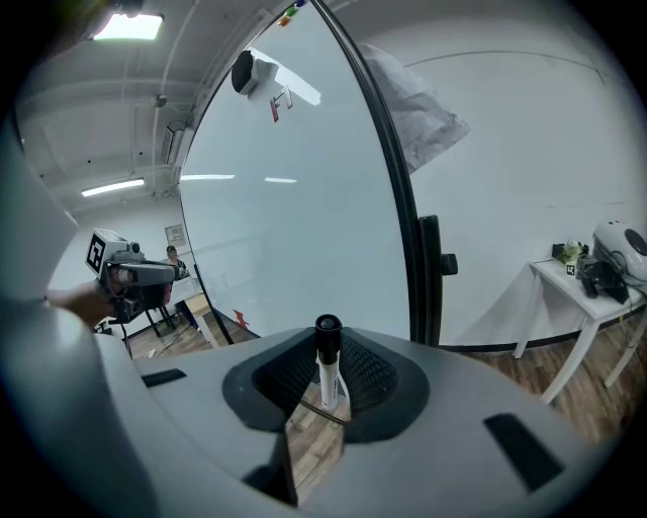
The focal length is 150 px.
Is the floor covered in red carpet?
No, it looks like wood.

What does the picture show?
A fisheye view from a gripper facing a large whiteboard in a white room, with a small white table on the right and a person in the background on the left.

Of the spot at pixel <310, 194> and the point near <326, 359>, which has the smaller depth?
point near <326, 359>

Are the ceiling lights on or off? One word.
On

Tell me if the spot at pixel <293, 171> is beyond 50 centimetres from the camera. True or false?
False

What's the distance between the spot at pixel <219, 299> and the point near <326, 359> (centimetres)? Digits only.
83.8

